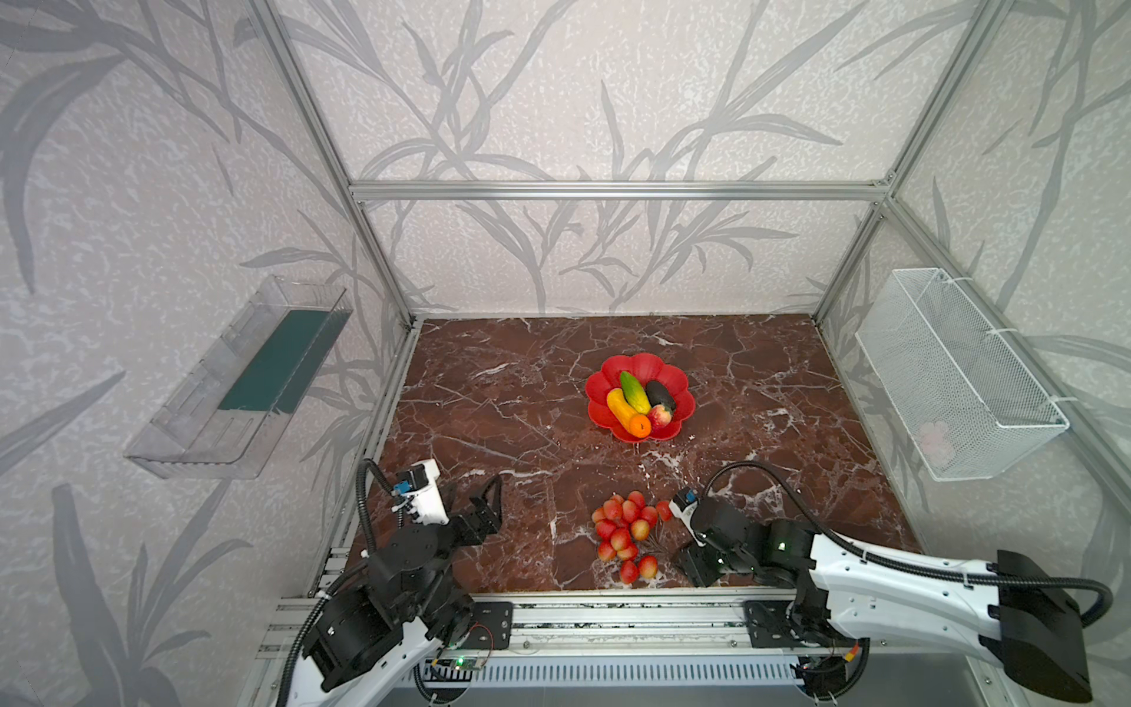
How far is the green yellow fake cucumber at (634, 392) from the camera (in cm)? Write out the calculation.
Endpoints: (621, 372), (646, 413)
Actual size: about 11.7 cm
Size in pixels = sqrt((646 - 621)^2 + (413 - 372)^2) = 48 px
Focal length: about 430 px
Distance from the camera = focal length * actual size / size in pixels = 430 * 11.7 / 48 = 104.8 cm
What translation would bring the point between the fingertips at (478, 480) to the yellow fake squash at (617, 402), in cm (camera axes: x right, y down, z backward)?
24.5, -9.5, -29.7
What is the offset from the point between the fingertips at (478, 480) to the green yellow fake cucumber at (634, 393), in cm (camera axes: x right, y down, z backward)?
28.4, -11.4, -31.0
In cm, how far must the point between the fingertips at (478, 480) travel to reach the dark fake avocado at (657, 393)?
47.2
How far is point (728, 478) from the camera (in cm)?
93.8
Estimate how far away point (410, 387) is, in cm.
108.8
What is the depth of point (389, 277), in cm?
112.6
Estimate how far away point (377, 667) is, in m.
0.606
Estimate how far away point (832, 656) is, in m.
0.732
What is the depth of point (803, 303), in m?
1.257
